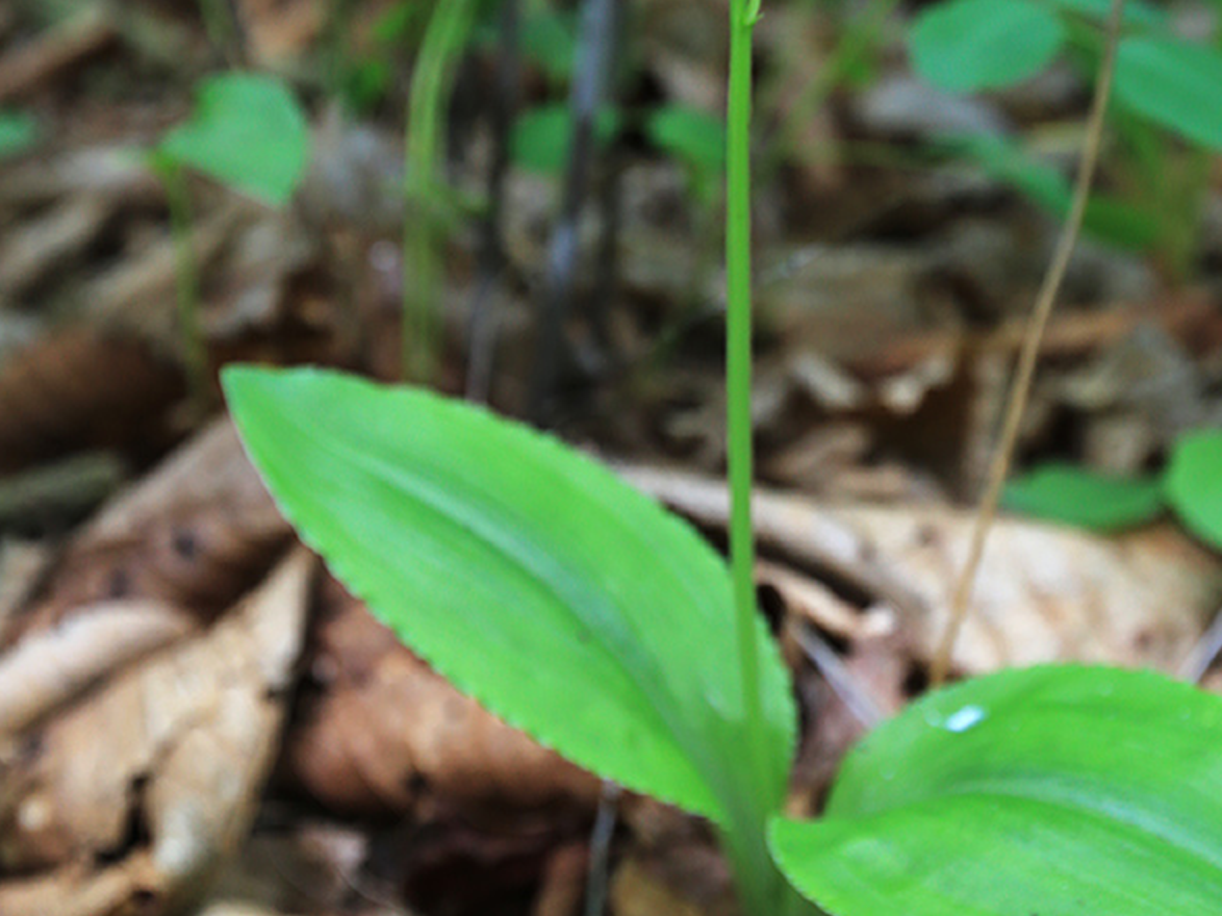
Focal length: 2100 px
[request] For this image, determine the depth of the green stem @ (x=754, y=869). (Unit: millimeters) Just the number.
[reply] 271
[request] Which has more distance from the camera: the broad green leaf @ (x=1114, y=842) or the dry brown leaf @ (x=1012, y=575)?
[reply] dry brown leaf
